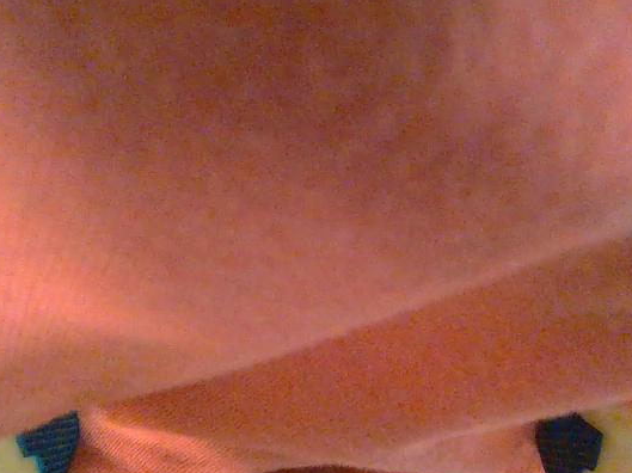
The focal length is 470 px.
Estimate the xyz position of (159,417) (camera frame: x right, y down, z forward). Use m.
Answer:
(-0.029, 0.034, 0.087)

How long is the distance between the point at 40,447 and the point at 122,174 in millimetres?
56

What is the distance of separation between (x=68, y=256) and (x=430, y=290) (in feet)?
0.177

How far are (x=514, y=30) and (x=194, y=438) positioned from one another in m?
0.083

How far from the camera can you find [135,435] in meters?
0.087

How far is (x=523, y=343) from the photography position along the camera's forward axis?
82 millimetres

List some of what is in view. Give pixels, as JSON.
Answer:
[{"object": "orange shirt", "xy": [311, 190]}]

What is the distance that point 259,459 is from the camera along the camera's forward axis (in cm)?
9.1

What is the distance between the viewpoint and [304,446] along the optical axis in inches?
3.37

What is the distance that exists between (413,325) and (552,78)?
4.5 cm

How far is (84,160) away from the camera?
0.060 m

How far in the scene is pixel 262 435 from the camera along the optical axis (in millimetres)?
85

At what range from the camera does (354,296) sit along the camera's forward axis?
0.074 meters

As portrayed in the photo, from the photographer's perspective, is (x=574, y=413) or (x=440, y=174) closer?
(x=440, y=174)

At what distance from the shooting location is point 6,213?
0.062 meters

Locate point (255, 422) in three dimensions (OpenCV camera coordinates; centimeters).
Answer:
(-1.1, 3.4, 8.5)
